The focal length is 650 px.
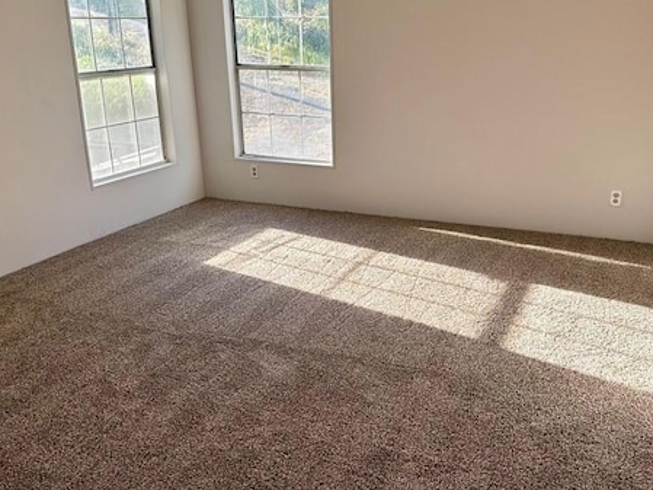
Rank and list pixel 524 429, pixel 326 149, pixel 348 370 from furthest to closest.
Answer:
pixel 326 149
pixel 348 370
pixel 524 429

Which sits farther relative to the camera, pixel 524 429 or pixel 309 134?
pixel 309 134

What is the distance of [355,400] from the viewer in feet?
8.46

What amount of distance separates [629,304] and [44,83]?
3666 mm

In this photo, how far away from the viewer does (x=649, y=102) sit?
13.0 feet

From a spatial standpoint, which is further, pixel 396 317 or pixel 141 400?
pixel 396 317

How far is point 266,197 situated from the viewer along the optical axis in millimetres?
5433

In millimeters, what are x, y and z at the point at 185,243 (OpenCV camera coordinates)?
(-971, -10, 4503)

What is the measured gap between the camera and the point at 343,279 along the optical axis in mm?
3810

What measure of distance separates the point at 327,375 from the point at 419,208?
2.39m

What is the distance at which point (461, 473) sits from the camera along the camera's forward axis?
7.04 ft

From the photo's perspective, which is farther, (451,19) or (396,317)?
(451,19)

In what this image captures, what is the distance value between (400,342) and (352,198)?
223 cm

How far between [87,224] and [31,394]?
2.05m

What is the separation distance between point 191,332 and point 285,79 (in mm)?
2580

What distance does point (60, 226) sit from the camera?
4.34 meters

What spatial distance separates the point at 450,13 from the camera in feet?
14.1

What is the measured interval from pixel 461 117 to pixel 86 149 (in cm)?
258

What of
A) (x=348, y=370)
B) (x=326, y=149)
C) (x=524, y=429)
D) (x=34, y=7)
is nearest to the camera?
(x=524, y=429)

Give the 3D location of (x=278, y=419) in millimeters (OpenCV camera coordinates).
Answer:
(-181, 665, 2472)

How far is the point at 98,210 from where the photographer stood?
15.1 feet

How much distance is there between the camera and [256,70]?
16.9 ft

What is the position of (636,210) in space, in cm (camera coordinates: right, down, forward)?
(206, -23, 422)
